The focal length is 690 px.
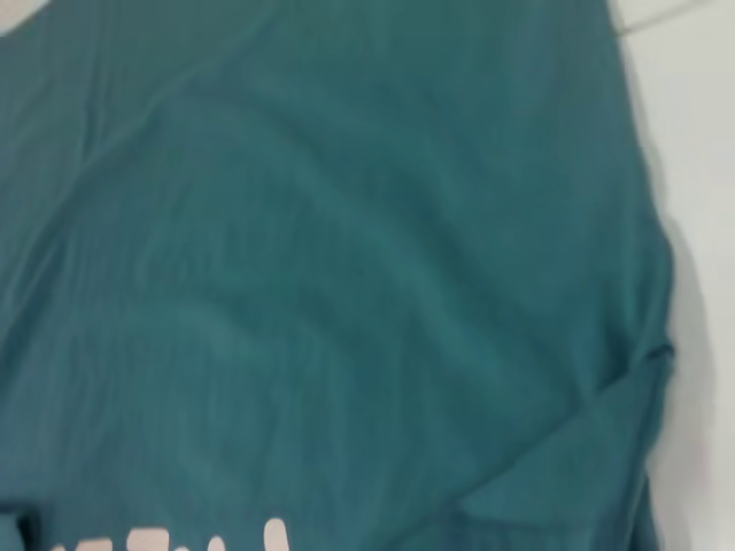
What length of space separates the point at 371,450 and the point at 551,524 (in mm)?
83

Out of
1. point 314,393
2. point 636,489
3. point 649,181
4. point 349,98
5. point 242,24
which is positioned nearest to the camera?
point 636,489

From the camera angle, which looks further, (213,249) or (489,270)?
(213,249)

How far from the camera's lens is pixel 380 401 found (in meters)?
0.305

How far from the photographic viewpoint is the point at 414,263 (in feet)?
1.047

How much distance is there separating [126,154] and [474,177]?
266mm

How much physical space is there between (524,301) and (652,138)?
0.272ft

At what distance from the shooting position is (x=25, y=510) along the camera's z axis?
40.9cm

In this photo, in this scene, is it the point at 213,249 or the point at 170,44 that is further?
the point at 170,44

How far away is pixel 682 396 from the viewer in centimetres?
24.3

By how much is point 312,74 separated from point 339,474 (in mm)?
226

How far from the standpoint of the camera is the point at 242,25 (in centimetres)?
45.3

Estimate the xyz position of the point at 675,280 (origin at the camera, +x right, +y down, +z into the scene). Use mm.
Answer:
(111, 1, 258)

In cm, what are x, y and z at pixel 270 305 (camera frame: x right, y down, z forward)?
(-5.4, 1.4, 35.9)

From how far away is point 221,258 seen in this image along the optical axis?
39.1 centimetres

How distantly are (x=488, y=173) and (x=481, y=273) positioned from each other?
49 mm

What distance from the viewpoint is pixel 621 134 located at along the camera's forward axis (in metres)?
0.288

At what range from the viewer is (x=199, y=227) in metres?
0.410

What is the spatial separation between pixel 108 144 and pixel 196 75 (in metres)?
0.085

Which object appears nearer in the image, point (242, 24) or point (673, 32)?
point (673, 32)

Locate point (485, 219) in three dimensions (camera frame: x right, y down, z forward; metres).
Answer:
(0.049, -0.026, 0.307)

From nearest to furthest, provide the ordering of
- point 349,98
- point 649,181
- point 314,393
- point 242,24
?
1. point 649,181
2. point 314,393
3. point 349,98
4. point 242,24

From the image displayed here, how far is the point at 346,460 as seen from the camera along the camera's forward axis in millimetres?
304
